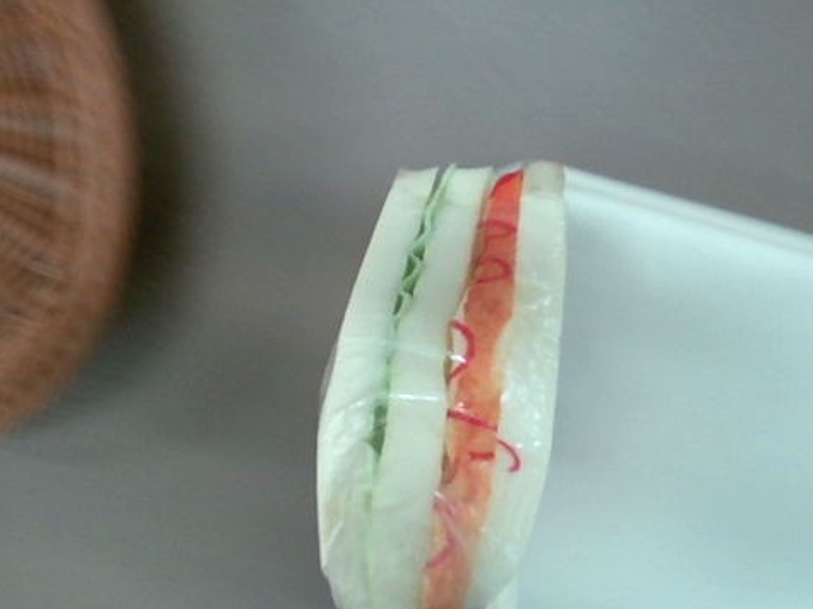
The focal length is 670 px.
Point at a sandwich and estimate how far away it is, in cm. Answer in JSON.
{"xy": [443, 436], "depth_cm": 12.9}
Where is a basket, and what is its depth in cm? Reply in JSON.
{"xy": [7, 215], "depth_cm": 28.8}
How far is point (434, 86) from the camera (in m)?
0.27
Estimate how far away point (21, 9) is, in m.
0.26
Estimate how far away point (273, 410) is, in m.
0.33
